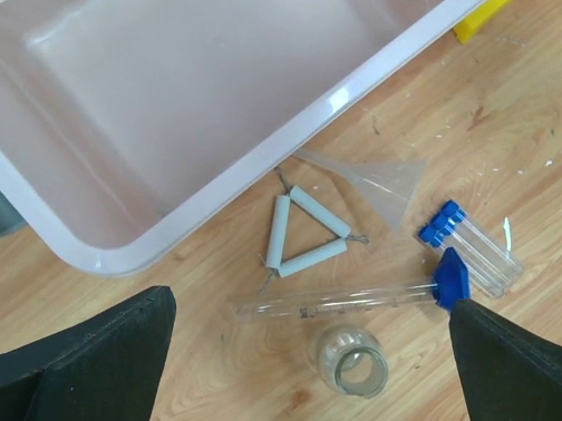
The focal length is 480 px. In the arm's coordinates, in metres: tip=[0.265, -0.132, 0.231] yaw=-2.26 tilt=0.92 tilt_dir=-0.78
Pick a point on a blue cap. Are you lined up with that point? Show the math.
Blue cap: at (452, 280)
Where the gripper would land if lowered straight down: (281, 276)
Error right in the picture ≈ 0.118 m
Error up in the picture ≈ 0.000 m
Picture right, in the arm's axes = (cos(yaw), sin(yaw)) = (cos(-2.26), sin(-2.26)) = (-0.636, -0.772)
Picture up, in the arm's axes = (-sin(yaw), cos(yaw)) = (0.772, -0.636)
Move = error right × picture right + error up × picture up = 0.118 × (-0.636, -0.772) + 0.000 × (0.772, -0.636) = (-0.075, -0.091) m
Goal = tip + move = (0.265, -0.132) + (-0.075, -0.091) = (0.190, -0.223) m
Length of the move = √((-0.075)² + (-0.091)²) = 0.118 m
Lined up (within 0.02 m)? 0.118 ≥ 0.02, so no
